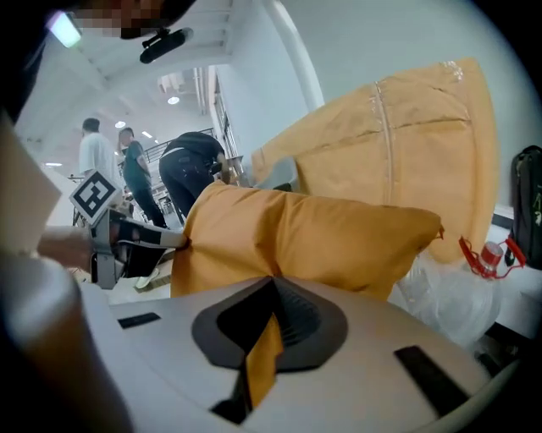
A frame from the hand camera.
Q: Tell me if point (366, 126) is farther away than point (344, 150).
Options: Yes | No
A: No
Q: Tell me if point (265, 130) is farther away than point (274, 174).
Options: Yes | No
A: Yes
Q: Tell me if point (367, 126) is farther away than point (364, 178).
Options: Yes | No
A: No
Q: What is the true 3D distance from point (344, 150) to point (171, 251)?
Options: 190.6 cm | 130.6 cm
A: 190.6 cm
Q: How far is point (367, 126) to point (366, 126), in centimetres?
A: 0.8 cm
